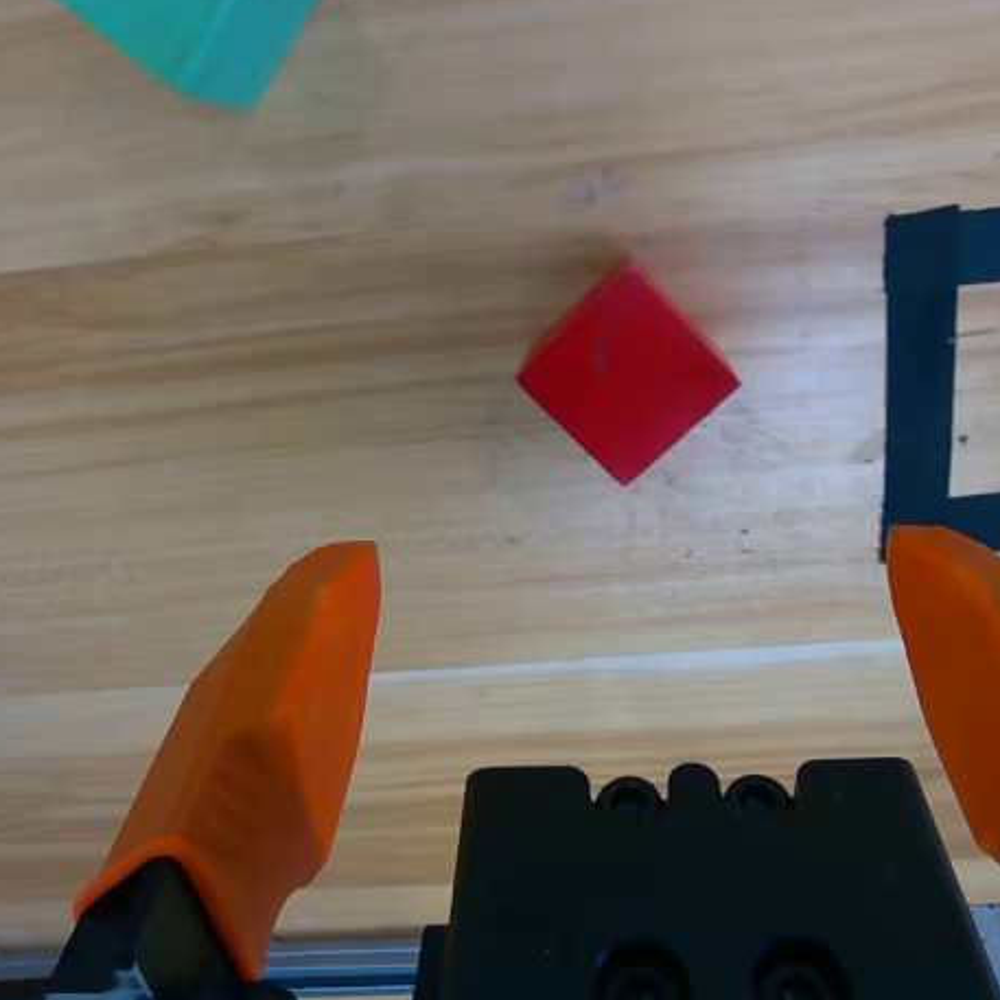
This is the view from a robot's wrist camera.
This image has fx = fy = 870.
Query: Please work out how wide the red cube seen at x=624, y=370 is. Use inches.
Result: 1.6 inches
